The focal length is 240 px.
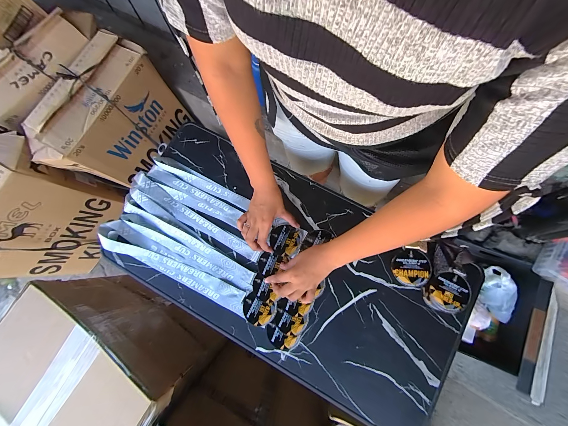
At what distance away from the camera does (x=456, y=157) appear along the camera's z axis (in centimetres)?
23.4

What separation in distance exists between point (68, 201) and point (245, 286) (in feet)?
3.105

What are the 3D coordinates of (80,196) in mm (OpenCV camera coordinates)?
(-871, -70, 1024)

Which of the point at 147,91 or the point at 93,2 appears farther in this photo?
the point at 93,2

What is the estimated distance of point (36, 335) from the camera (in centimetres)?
49.7

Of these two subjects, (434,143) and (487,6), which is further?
(434,143)

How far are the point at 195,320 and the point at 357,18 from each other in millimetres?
799

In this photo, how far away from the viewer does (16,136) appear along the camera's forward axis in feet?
2.678

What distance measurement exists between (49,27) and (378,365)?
1.485 metres

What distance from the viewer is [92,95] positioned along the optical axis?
2.709 feet

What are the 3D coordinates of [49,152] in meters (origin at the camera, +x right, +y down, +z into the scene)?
(-0.786, -0.200, 0.801)

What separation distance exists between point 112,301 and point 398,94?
746 millimetres

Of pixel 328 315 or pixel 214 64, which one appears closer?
pixel 214 64

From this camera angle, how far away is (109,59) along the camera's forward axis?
86.7cm

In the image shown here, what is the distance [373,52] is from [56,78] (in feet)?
3.939

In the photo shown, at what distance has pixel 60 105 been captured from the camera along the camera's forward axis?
0.826 meters

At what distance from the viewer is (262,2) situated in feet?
0.553

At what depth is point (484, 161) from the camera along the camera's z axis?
21.2 centimetres

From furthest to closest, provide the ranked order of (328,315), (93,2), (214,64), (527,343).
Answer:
(93,2)
(527,343)
(328,315)
(214,64)

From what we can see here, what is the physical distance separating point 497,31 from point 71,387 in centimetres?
74.7

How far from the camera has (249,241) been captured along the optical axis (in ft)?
1.657

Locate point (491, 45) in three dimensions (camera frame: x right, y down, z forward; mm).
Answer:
(109, -88, 126)

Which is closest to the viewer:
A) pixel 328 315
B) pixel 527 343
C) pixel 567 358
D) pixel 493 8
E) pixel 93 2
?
pixel 493 8
